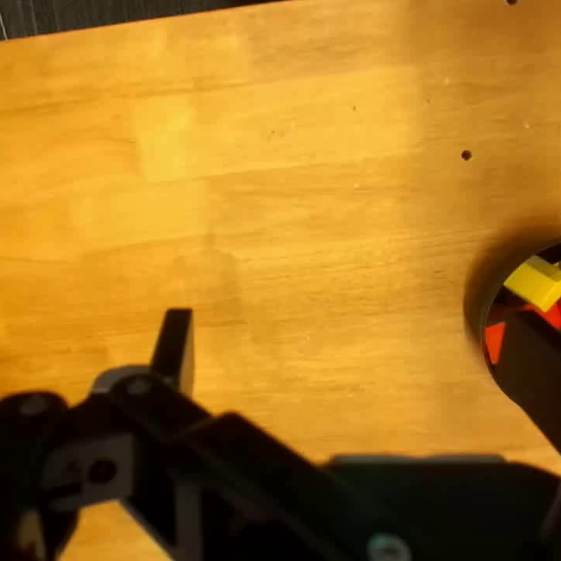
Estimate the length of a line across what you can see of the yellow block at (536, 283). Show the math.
Real size ~ 4.0 cm
Edges: (526, 300), (549, 263)
Size in the image = sqrt((549 - 526)**2 + (300 - 263)**2) = 44 px
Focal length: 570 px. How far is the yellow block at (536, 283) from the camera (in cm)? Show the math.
Distance = focal length * real size / size in the image = 570 * 4.0 / 44 = 51.8 cm
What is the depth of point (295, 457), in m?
0.088
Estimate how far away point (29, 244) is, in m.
0.585
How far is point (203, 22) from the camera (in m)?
0.517
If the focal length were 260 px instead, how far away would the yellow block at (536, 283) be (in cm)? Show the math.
Distance = focal length * real size / size in the image = 260 * 4.0 / 44 = 23.6 cm
